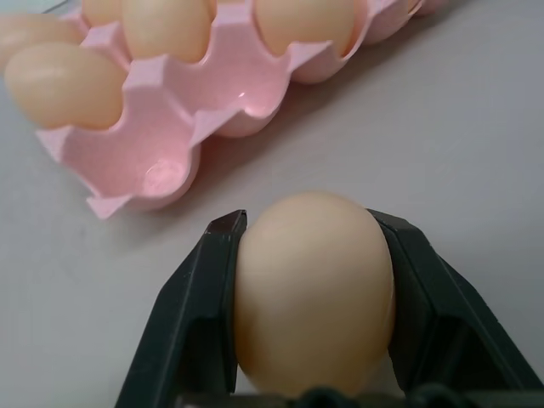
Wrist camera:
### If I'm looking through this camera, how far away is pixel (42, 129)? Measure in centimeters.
12.8 cm.

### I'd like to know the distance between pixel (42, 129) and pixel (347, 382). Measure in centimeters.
I get 13.7 cm.

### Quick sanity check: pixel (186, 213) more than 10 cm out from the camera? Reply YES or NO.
YES

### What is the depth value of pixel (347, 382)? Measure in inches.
Maybe 2.6 in.

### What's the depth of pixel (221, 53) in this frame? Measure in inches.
About 5.6 in.

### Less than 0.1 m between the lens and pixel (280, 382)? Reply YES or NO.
YES

